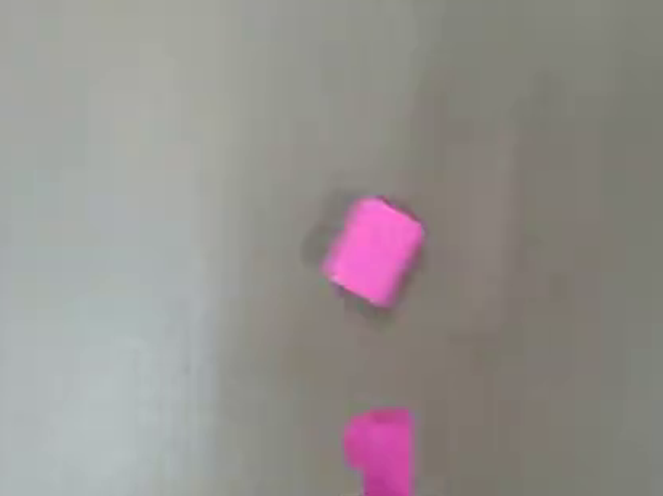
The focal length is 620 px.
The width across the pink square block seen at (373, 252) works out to 26mm.
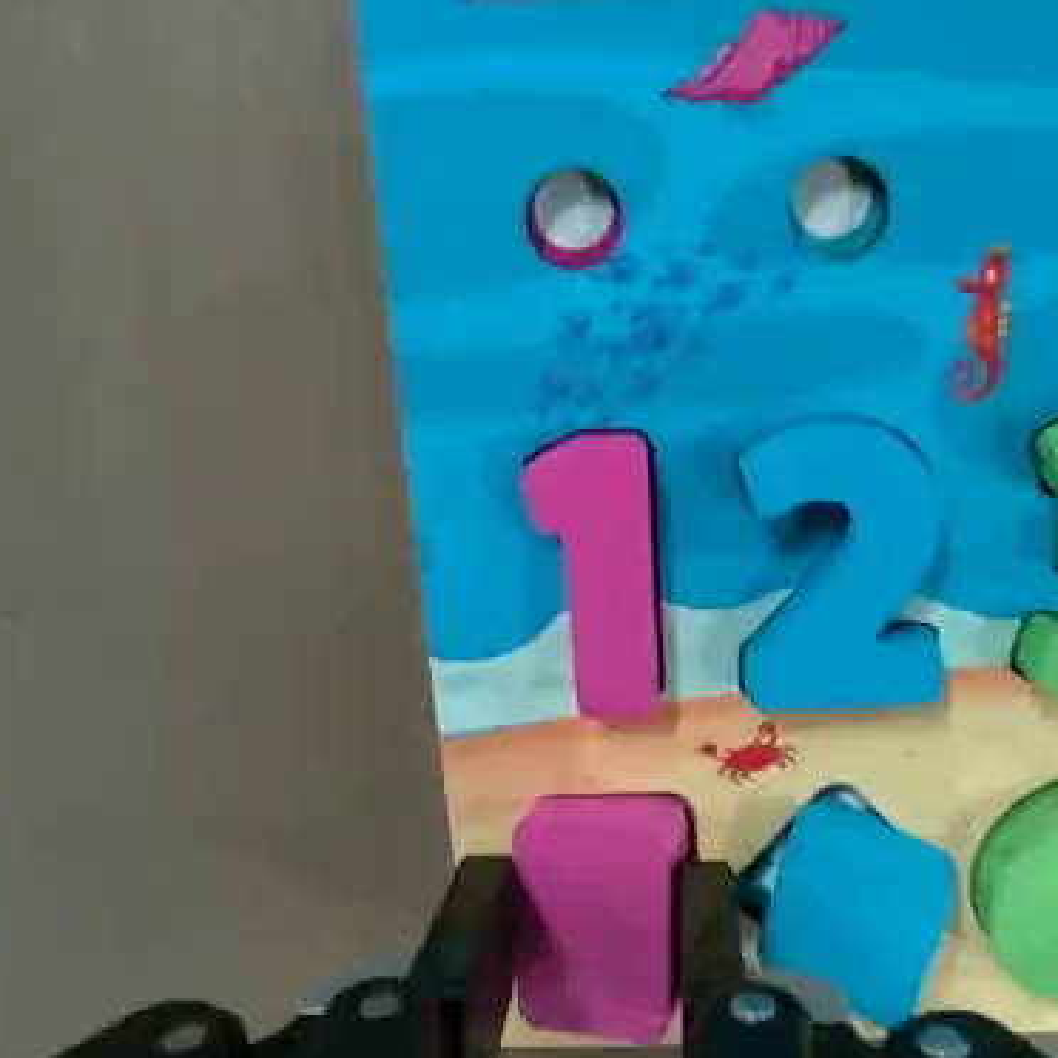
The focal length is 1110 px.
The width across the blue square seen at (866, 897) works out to 26mm.
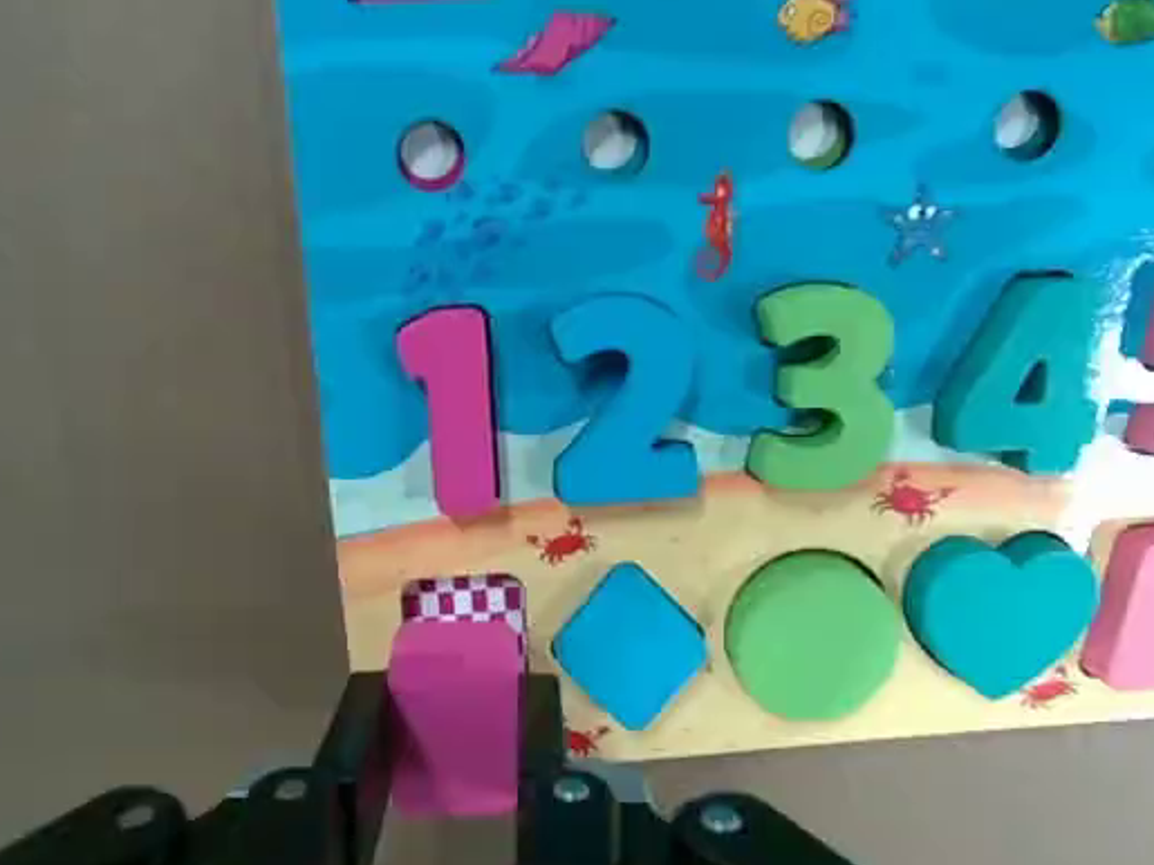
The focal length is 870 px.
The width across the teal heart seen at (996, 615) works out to 35mm.
